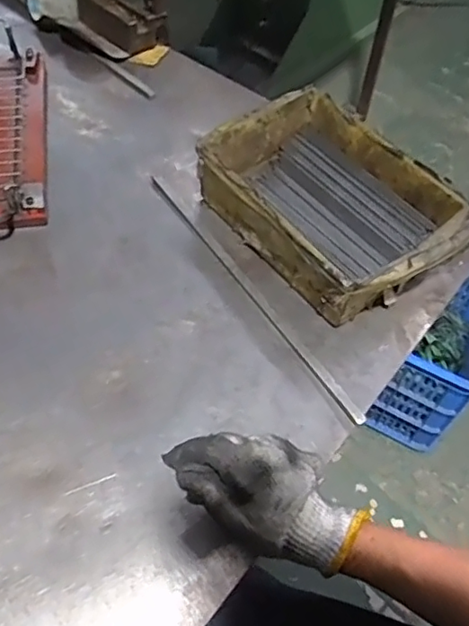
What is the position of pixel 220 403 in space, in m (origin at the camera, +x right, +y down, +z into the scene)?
(-0.012, 0.081, 0.522)

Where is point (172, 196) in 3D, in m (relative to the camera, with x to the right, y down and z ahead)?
(-0.069, -0.132, 0.661)

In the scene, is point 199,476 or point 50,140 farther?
point 50,140

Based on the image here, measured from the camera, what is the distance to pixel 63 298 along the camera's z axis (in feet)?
1.899

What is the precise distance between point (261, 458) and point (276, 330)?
16.4 centimetres

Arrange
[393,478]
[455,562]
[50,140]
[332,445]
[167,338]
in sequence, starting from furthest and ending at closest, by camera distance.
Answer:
[393,478] > [50,140] > [167,338] > [332,445] > [455,562]

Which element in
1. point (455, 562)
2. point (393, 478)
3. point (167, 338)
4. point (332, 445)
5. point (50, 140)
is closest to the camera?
point (455, 562)

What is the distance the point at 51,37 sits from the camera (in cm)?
84.3

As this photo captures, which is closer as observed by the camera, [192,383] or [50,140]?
[192,383]

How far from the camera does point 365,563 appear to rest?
0.422m

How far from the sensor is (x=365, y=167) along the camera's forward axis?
65.1cm

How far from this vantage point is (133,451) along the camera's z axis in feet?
1.621

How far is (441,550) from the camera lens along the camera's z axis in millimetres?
414

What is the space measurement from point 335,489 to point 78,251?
82.3 cm

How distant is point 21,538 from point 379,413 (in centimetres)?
91.0

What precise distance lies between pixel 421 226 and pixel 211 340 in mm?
256

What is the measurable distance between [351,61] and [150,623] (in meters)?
2.061

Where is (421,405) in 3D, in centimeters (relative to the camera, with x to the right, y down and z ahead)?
(36.6, 18.1, 113.3)

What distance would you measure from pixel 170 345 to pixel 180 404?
0.062m

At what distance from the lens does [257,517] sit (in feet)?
1.388

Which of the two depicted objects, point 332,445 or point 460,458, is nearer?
point 332,445

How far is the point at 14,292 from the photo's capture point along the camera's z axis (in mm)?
575

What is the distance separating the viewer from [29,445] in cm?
48.7
